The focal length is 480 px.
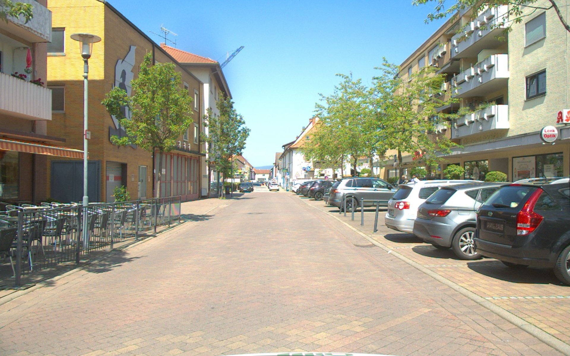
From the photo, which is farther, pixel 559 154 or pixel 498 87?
pixel 498 87

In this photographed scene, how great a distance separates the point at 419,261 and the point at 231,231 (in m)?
7.46

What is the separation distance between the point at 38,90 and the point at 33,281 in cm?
1194

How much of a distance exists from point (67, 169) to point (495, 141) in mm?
21544

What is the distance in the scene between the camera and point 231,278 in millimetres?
7423

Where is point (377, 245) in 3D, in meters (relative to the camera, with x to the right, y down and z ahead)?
(2.22, 1.70, 12.14)

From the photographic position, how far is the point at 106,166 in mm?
24242

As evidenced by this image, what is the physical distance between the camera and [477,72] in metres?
28.8

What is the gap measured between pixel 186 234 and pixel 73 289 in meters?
7.80

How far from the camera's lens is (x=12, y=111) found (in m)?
15.7

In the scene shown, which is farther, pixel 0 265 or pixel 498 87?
pixel 498 87

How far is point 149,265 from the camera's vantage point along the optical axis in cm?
904

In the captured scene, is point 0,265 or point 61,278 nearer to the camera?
point 61,278

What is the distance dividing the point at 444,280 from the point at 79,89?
21864 mm

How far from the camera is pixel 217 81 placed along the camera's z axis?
50.8 metres

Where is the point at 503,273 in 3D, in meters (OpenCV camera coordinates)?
(3.52, 1.55, 7.88)

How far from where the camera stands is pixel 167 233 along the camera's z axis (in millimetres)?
15402

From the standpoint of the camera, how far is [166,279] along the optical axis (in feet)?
24.6

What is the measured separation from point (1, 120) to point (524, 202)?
16.2 m

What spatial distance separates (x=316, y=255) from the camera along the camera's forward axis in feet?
33.0

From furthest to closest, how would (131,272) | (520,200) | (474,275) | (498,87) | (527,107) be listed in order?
(498,87), (527,107), (131,272), (474,275), (520,200)

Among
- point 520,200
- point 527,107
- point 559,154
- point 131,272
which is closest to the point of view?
point 520,200

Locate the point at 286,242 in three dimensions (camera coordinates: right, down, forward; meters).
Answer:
(-0.08, 1.64, 12.27)
